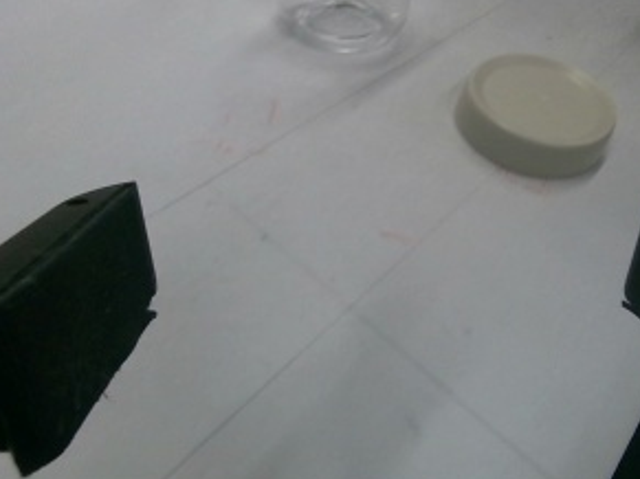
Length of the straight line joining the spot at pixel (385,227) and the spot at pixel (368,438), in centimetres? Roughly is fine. 9 centimetres
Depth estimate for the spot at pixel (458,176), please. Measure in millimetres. 237 millimetres
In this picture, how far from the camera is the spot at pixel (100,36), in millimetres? 296 millimetres
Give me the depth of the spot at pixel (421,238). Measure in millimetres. 213 millimetres
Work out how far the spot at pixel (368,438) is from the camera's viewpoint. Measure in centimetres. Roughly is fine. 16 centimetres
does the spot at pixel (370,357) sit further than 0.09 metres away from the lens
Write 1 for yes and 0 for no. 1
